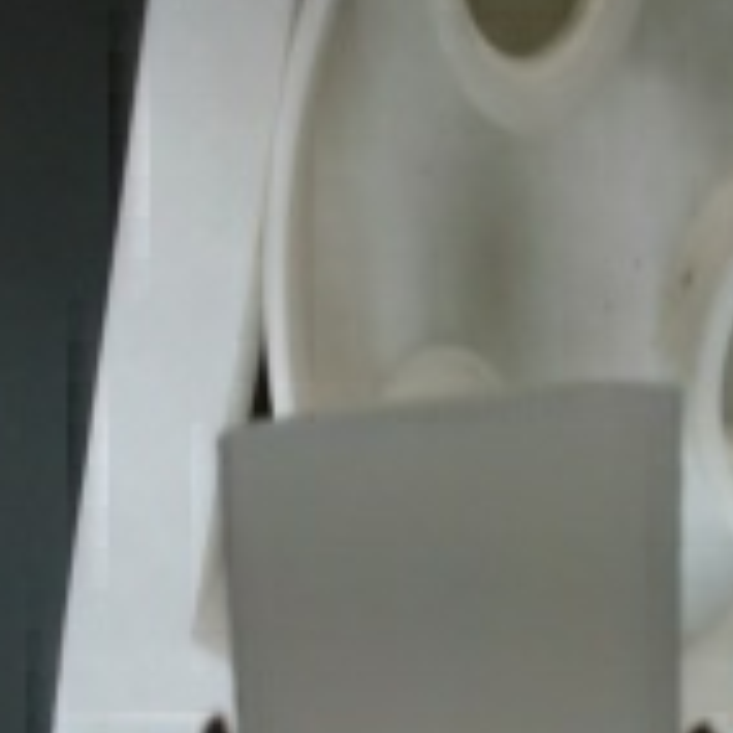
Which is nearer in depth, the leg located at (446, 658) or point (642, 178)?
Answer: The leg located at (446, 658).
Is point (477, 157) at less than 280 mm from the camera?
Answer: Yes.
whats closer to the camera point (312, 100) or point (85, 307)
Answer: Point (312, 100).
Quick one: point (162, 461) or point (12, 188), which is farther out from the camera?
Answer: Point (12, 188).
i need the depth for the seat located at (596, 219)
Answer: 141 mm.
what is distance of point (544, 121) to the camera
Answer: 126 mm.
